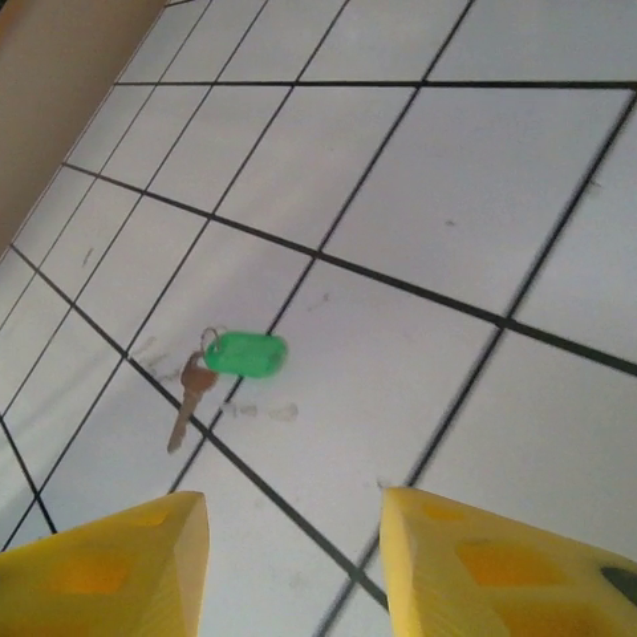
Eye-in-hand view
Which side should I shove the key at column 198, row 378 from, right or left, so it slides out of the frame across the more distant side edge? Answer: left
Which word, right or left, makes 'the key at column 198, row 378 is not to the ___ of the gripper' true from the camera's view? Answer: right
